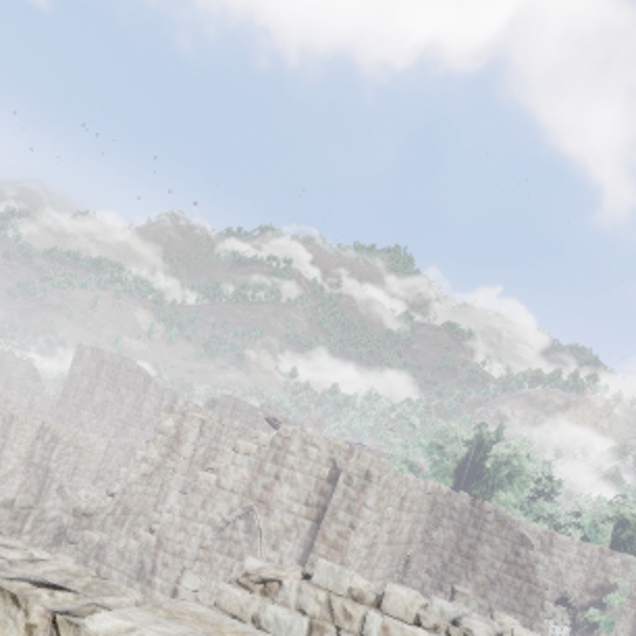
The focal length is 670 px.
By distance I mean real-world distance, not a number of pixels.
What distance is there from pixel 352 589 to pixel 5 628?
267 inches

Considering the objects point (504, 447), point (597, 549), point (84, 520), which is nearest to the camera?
point (84, 520)

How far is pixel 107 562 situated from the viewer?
21.1 m

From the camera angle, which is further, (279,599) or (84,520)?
(84,520)

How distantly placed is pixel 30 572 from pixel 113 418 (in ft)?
177

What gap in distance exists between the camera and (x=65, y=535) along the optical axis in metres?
21.7

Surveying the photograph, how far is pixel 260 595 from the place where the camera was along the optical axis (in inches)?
360

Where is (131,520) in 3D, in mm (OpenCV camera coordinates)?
(-7311, 8110, 24745)

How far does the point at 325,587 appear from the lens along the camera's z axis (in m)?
8.83

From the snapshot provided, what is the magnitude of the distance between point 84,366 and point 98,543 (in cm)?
3859

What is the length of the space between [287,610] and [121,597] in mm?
6462

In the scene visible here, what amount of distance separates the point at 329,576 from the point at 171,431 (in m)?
18.1

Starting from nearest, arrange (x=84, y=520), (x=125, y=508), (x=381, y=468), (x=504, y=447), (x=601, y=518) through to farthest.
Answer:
(x=381, y=468) < (x=84, y=520) < (x=125, y=508) < (x=601, y=518) < (x=504, y=447)

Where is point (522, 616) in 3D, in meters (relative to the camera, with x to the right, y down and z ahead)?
(7.94, 11.84, 25.15)

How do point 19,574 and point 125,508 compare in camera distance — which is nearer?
point 19,574

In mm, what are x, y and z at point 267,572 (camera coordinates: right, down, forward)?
(-748, 3758, 9190)

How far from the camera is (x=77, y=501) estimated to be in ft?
71.8

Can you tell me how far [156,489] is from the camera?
25848 mm

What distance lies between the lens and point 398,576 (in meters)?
25.6

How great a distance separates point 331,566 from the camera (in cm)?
890

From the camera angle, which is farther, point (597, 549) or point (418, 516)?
point (597, 549)

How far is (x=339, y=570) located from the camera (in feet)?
29.0

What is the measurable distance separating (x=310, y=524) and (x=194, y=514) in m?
4.00
